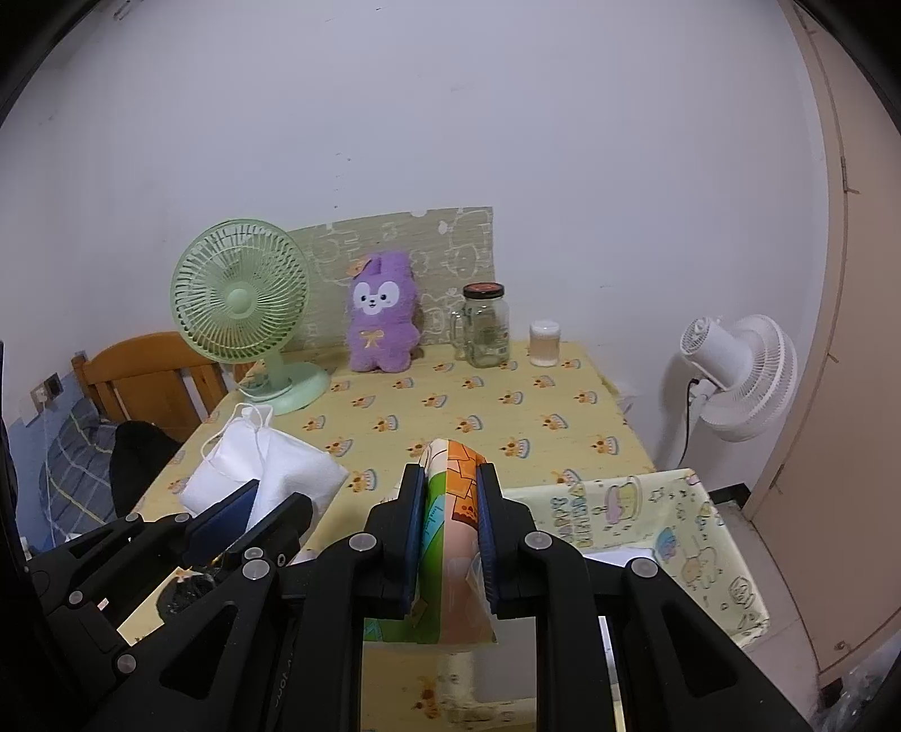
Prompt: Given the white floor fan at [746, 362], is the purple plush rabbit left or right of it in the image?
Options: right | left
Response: left

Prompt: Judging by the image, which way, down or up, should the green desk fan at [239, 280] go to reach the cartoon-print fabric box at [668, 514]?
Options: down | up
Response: down

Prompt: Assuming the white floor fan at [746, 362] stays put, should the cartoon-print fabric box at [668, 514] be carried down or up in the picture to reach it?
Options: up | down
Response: up

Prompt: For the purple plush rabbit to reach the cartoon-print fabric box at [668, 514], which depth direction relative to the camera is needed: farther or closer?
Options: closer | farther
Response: closer

